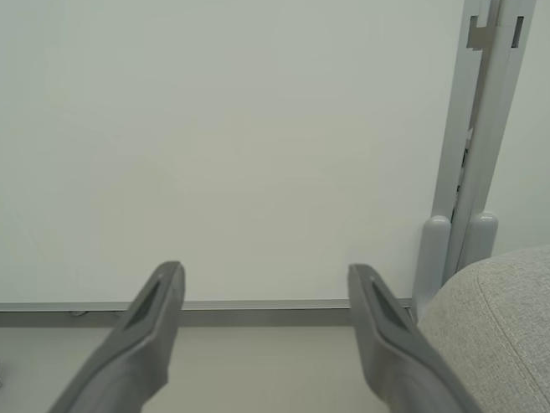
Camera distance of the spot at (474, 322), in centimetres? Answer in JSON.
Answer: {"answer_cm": 31.7}
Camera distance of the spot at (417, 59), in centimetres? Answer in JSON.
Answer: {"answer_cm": 52.8}
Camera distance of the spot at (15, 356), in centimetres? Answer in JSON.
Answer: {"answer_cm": 69.8}
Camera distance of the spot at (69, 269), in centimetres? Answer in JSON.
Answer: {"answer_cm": 67.6}
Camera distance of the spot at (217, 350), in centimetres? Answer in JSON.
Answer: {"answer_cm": 69.7}
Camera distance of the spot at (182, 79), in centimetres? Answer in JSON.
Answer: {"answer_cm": 53.9}
